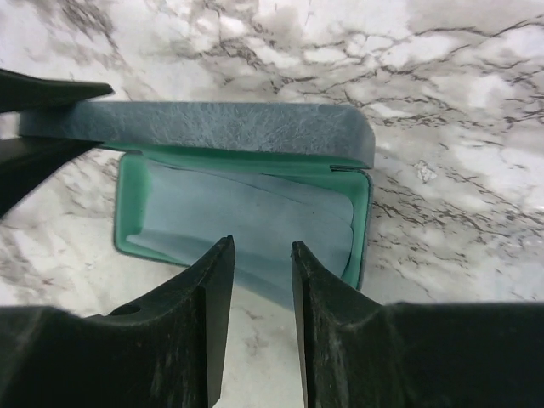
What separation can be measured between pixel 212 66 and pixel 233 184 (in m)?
0.081

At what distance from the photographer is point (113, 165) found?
257 millimetres

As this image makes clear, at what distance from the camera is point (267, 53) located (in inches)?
7.95

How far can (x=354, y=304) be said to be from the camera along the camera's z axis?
0.254ft

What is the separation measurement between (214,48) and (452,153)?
0.159 meters

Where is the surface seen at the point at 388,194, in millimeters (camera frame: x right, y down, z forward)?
(59, -6, 174)

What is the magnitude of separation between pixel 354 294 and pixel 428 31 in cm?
14.7

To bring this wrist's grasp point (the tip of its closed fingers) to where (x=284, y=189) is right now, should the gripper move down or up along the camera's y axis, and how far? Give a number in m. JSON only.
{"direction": "up", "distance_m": 0.029}

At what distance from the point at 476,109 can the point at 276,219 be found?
11.6 cm

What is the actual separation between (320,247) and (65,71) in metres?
0.261

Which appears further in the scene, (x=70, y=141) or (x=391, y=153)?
(x=391, y=153)

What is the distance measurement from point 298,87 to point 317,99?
0.014 m

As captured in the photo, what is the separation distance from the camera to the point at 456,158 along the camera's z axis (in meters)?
0.161

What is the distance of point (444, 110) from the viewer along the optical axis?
0.163 meters

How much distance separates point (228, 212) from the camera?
0.682 ft

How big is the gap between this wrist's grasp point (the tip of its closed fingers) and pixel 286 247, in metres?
0.047

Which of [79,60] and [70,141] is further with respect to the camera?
[79,60]

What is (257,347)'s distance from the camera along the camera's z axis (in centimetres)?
20.7

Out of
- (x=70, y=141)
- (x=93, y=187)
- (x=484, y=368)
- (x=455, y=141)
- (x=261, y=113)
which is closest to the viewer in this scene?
(x=484, y=368)

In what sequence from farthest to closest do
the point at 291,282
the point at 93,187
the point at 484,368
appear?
1. the point at 93,187
2. the point at 291,282
3. the point at 484,368

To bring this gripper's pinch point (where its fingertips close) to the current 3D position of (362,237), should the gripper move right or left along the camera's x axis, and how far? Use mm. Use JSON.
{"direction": "right", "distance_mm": 52}

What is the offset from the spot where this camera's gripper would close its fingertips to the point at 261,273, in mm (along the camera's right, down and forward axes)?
(-2, 21, 52)

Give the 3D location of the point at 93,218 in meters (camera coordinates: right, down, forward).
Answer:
(-0.145, 0.009, 0.266)

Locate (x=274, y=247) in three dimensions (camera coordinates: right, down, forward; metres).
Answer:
(0.000, 0.024, 0.197)

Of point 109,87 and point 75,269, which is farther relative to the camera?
point 75,269

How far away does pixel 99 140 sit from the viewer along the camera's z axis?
5.29 inches

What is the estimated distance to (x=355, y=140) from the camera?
103 millimetres
